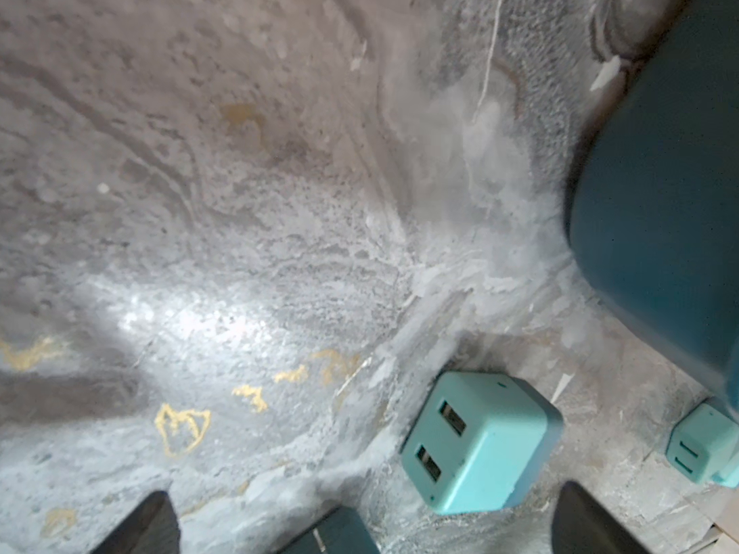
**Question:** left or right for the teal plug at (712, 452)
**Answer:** Right for the teal plug at (712, 452).

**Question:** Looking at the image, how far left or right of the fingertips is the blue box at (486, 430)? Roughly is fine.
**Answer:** Best guess: 4 centimetres to the right.

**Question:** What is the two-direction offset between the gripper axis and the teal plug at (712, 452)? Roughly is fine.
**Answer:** You'd move 23 centimetres to the right and 16 centimetres down.

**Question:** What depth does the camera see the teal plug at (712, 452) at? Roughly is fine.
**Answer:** 30 centimetres, roughly.

